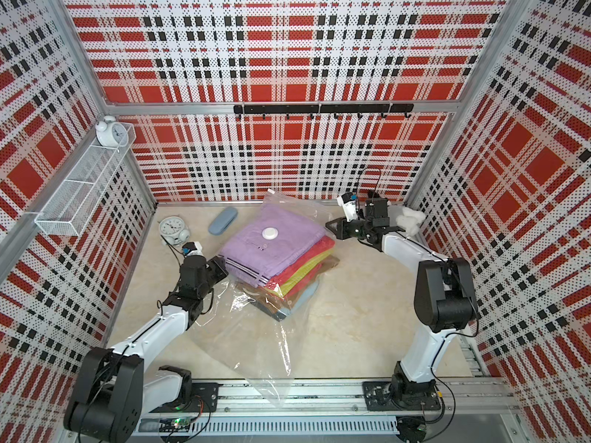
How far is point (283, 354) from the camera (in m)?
0.754
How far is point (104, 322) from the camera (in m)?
0.921
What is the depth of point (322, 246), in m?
0.887
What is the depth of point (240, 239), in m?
0.917
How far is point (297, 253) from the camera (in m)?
0.842
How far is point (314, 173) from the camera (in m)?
1.189
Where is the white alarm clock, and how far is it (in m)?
(112, 133), 0.817 m
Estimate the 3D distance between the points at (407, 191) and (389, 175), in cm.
12.7
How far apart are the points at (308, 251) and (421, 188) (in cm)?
65.4
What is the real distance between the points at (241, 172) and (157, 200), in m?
0.434
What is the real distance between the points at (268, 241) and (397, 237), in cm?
39.3
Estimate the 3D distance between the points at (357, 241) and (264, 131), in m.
0.526
